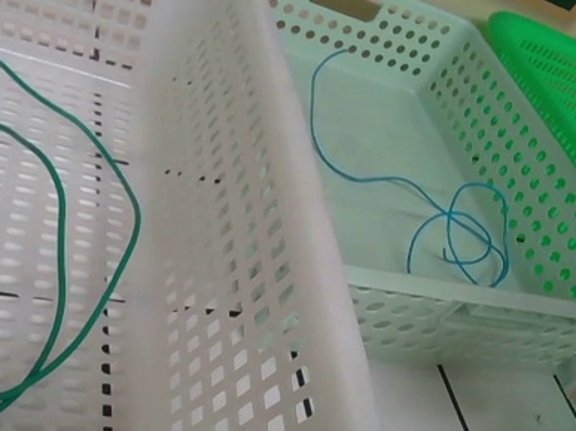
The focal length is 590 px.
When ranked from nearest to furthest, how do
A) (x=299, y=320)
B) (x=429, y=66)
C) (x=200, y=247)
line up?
(x=299, y=320), (x=200, y=247), (x=429, y=66)

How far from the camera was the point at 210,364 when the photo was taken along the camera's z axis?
0.234 metres

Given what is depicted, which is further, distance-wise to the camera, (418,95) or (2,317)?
(418,95)

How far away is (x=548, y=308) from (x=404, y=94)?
0.322 metres

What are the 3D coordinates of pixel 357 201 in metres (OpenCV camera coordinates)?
(0.049, -0.010, 0.425)

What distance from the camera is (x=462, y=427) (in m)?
0.327

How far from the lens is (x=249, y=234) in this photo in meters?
0.241

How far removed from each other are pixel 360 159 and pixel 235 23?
0.179m

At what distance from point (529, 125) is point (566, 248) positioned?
102mm

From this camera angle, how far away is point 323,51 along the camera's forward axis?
0.535 meters

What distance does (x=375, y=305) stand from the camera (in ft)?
0.892

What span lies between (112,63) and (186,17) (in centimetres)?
5.7

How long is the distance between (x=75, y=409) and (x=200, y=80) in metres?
0.183

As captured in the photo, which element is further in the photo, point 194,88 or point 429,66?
point 429,66

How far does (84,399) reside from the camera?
0.761 ft

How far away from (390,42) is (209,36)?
0.257 metres

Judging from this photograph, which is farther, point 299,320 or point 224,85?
point 224,85

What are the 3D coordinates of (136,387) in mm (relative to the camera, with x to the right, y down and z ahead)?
(-66, 74, 247)

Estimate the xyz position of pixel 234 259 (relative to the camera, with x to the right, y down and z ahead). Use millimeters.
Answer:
(-23, 19, 245)

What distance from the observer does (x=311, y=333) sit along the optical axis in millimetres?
188

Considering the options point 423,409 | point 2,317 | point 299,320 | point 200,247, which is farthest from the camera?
point 423,409

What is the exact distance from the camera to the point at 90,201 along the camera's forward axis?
305 millimetres

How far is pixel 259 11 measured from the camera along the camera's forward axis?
1.023 ft
